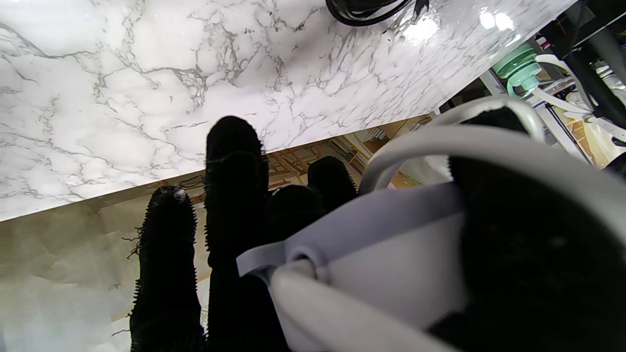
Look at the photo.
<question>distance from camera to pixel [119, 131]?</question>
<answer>Approx. 0.281 m.</answer>
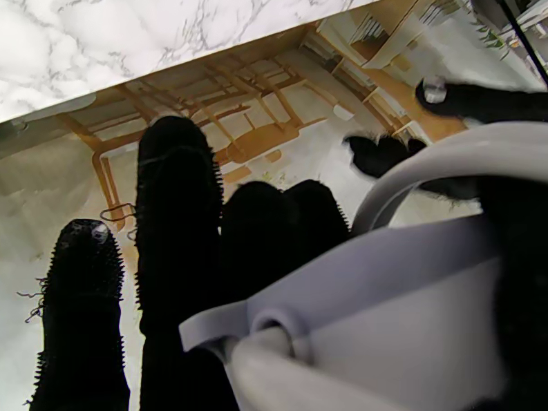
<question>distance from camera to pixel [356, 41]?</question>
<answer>Approx. 1.145 m.</answer>
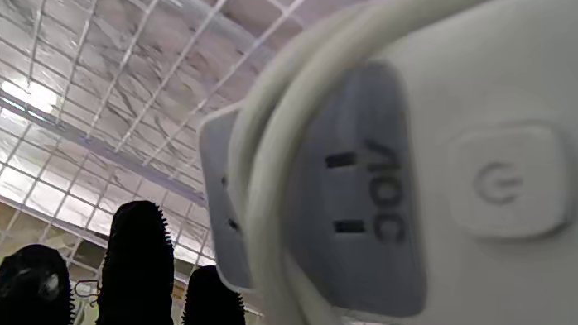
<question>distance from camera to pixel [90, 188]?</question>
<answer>Approx. 0.325 m.</answer>
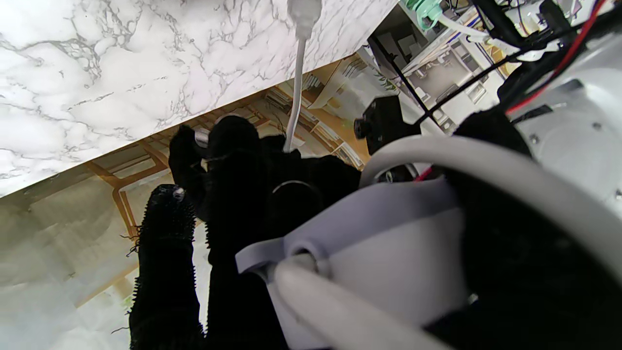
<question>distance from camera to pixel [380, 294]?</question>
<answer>Approx. 0.062 m.</answer>
